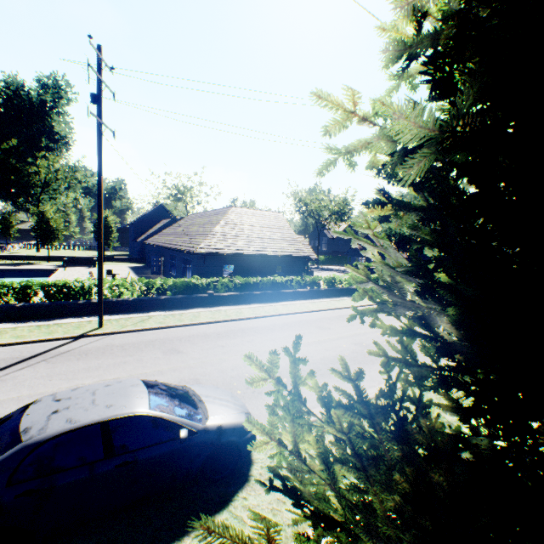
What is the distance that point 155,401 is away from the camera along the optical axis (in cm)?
479

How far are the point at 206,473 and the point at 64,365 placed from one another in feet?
23.3

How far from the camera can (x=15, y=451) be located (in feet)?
11.7

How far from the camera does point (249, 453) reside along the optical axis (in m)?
5.33

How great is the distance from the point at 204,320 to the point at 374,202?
13746 mm

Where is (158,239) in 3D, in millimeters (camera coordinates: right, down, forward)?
(-14888, -4294, 35688)

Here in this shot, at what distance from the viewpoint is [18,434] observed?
3.78 metres

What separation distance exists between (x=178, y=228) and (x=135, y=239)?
2347cm

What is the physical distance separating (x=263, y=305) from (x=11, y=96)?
72254 millimetres

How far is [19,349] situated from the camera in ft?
32.8

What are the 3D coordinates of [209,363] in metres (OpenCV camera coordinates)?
(-2.25, 3.29, 9.79)

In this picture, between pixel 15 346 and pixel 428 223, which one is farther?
pixel 15 346

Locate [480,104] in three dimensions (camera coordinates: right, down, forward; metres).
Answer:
(1.09, -0.88, 1.43)

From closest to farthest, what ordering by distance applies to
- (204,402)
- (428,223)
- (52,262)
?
(428,223), (204,402), (52,262)

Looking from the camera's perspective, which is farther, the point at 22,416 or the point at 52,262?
the point at 52,262

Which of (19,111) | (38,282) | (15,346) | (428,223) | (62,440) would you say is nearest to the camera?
(428,223)

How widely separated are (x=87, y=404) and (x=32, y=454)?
85 cm

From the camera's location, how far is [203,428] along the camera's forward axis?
15.6 feet

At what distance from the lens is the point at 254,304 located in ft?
62.5

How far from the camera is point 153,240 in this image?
124 ft

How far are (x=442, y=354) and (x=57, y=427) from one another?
16.3 ft

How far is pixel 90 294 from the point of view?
15000 millimetres

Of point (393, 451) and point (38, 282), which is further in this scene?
point (38, 282)
